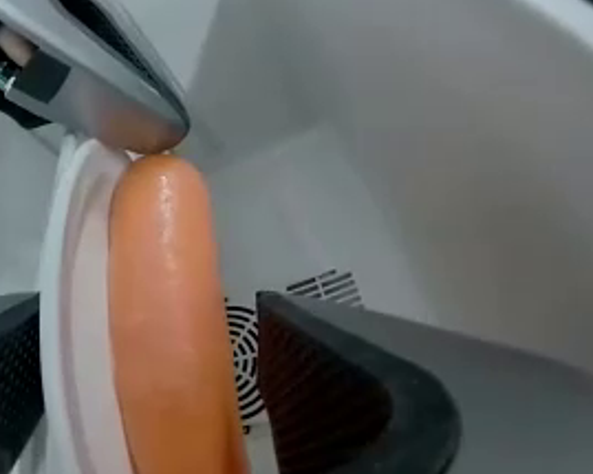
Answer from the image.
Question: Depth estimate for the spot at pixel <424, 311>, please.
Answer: Roughly 9 inches.

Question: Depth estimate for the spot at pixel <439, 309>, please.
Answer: Roughly 9 inches.

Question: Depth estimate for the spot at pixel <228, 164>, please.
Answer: Roughly 12 inches.

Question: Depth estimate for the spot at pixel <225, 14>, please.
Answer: Roughly 7 inches.

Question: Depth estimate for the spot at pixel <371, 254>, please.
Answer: Roughly 10 inches.

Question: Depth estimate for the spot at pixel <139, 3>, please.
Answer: Roughly 6 inches.

